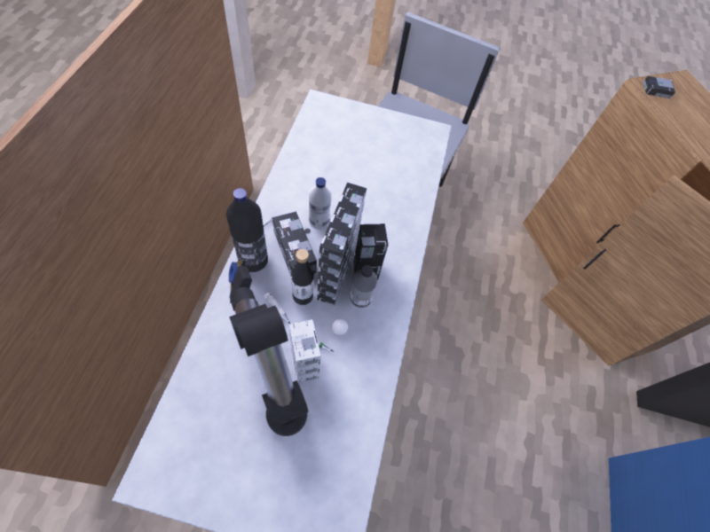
How far is the point at column 312, row 175 from where the picture was taken in m? Roughly is fine.
1.5 meters
What's the z-distance of the box located at column 371, row 247 from the camera in m? Roughly is fine.
1.2 meters
Can you measure the bottle located at column 363, row 286 to the box located at column 371, row 247 in m? Roughly is fine.
0.1 meters
How far does the point at column 24, row 531 sit from the point at column 312, row 175 in m? Roughly is fine.
1.6 meters
Work out whether the point at column 363, row 109 or the bottle located at column 363, row 286 is the more distant one.
the point at column 363, row 109
